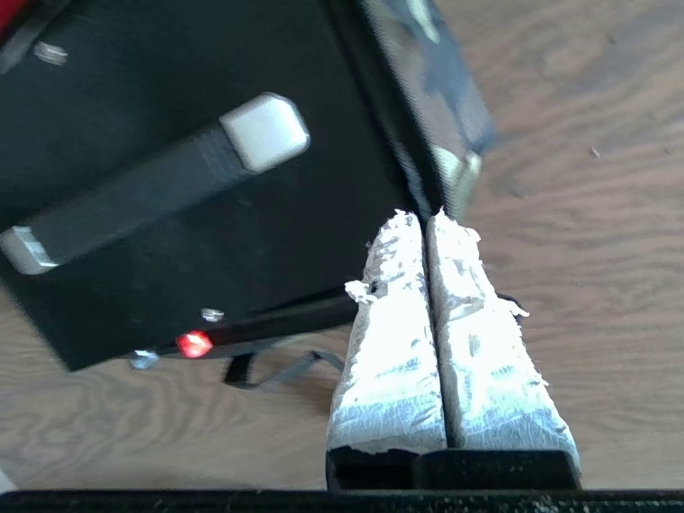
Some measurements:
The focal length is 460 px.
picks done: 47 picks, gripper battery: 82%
Q1. Report the depth value at the surface at [149, 221]. Give it in inches. Just the number.
A1. 9.9

Q2. Estimate the camera's range to the surface at [1, 419]. Give it in inches. Just the number.
A2. 24.9

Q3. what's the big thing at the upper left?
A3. It's a black case or box with a strap handle that has silver ends.

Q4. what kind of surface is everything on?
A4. A brown wood-grain surface, either a floor or a tabletop.

Q5. The case at [174, 213] is less than 20 inches from camera, true?
A5. Yep.

Q6. What's the additional depth of the surface at [7, 334] compared with the surface at [571, 355]? Give it in inches. Just the number.
A6. 7.2

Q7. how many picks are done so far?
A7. 47 picks

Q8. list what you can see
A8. black case, strap handle, camo-patterned fabric, silver-wrapped gripper fingers, small red item, black strap, wood-grain surface

